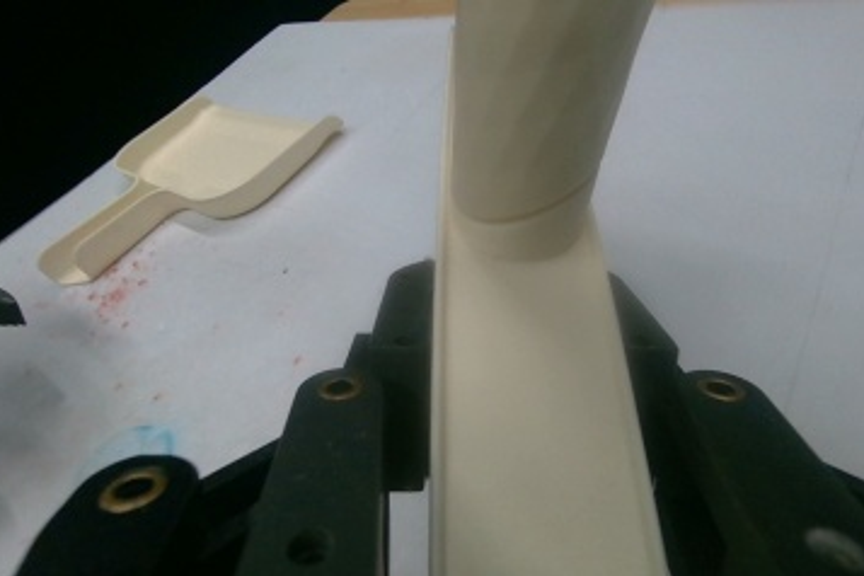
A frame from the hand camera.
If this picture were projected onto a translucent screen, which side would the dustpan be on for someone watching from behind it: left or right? Right
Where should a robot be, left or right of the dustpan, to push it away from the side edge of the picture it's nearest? Left
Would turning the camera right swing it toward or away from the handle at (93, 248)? Away from
